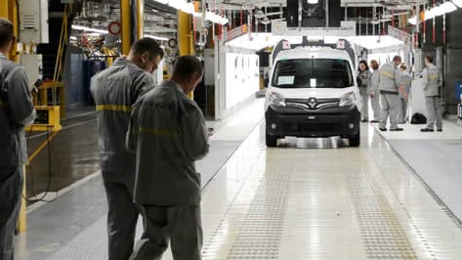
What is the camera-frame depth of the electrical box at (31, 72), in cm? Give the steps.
Edge pixels: (30, 53), (30, 89)
Actual size across the line of sight ≈ 31.2 cm
Apparent size = 89 − 53 = 36 px
Focal length ≈ 930 px
Distance from the camera = focal length × actual size / apparent size = 930 × 31.2 / 36 = 806.0 cm
